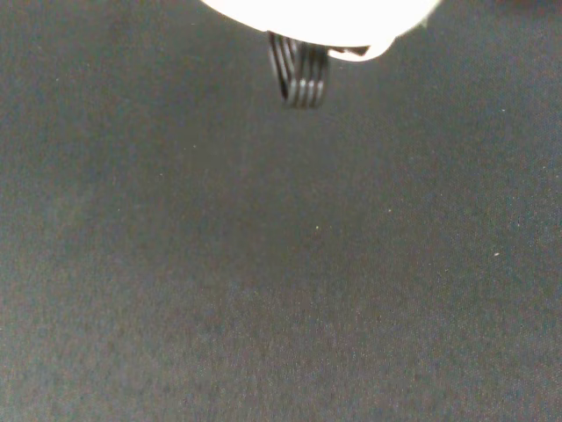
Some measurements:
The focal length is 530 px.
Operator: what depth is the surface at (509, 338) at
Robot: 20.9 centimeters.
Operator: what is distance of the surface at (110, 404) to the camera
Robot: 23.2 centimeters.
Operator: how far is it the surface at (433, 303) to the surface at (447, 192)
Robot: 4.5 centimeters.
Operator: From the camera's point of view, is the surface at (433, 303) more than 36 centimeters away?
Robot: No.
